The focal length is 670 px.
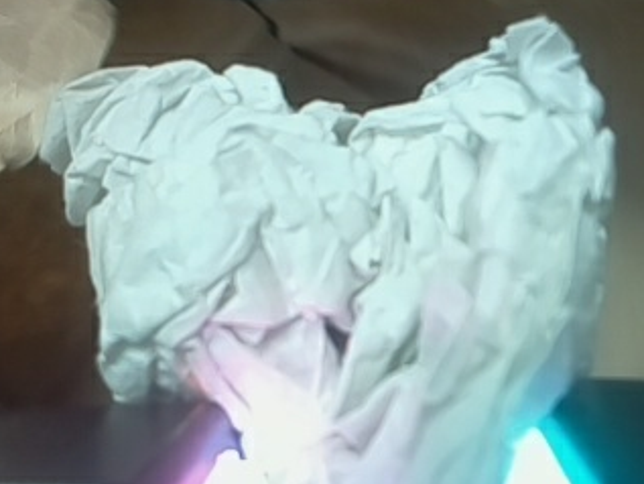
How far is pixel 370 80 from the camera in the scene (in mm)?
209

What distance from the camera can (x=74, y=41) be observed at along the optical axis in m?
0.119

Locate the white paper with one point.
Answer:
(356, 304)

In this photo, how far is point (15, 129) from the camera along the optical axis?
0.122m

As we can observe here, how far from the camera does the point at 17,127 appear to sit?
0.122 metres
